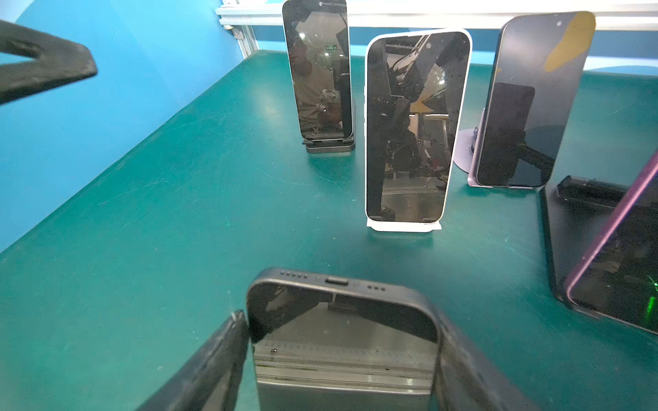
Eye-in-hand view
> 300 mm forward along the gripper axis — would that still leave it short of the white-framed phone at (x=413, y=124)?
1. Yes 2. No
2
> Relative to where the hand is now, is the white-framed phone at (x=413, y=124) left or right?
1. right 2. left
1
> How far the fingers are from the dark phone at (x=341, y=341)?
0.4 in.
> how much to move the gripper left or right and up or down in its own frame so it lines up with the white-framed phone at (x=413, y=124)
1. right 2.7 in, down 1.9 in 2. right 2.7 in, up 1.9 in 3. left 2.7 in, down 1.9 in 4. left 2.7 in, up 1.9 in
2
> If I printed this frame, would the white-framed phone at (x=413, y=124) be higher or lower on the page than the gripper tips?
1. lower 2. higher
2
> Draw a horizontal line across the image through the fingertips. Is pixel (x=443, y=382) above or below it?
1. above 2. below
2
